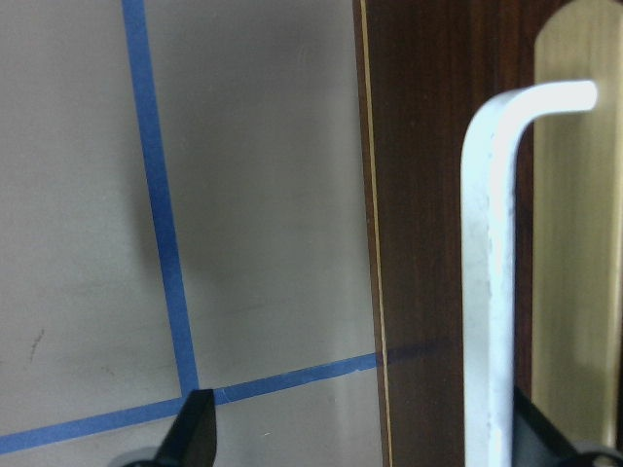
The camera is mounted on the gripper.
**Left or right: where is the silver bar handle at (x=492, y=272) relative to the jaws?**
Right, no doubt.

